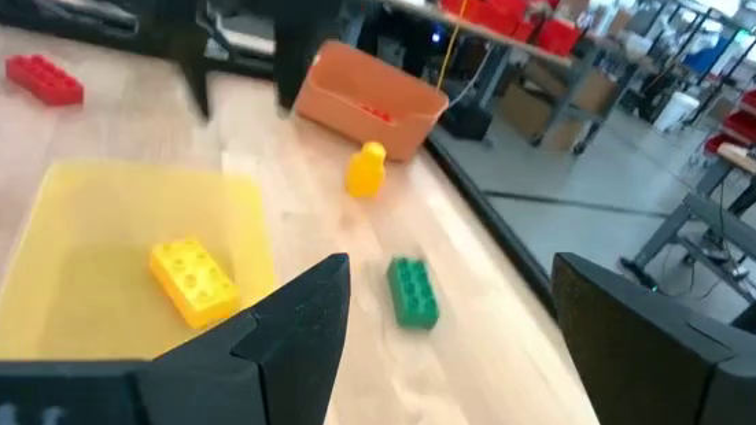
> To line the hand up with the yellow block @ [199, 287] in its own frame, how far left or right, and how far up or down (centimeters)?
It's 15 cm to the left and 10 cm down.
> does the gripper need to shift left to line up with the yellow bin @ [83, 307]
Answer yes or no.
Yes
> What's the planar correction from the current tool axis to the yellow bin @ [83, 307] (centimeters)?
The alignment correction needed for the yellow bin @ [83, 307] in the end effector's frame is 21 cm to the left and 10 cm down.
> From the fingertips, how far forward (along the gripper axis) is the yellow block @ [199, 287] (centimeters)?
About 15 cm.
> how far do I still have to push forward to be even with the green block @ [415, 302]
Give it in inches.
I'd say 8 in.
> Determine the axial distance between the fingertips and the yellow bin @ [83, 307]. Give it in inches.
5 in from the fingertips.
